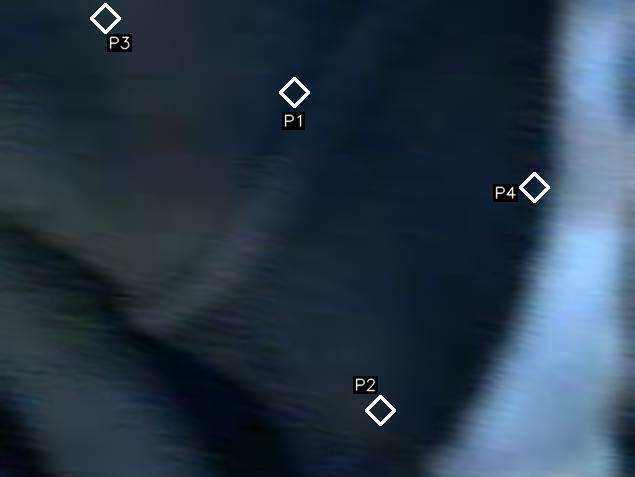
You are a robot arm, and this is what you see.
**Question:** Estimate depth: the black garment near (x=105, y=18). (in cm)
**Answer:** approximately 6.3 centimetres

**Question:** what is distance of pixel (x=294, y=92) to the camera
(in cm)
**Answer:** approximately 6.8 centimetres

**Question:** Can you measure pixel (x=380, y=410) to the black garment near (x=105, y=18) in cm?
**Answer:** approximately 4.3 centimetres

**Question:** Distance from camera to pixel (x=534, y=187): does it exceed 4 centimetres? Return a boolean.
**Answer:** true

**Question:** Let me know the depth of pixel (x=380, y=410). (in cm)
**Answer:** approximately 8.8 centimetres

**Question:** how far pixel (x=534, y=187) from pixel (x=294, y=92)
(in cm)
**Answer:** approximately 3.0 centimetres

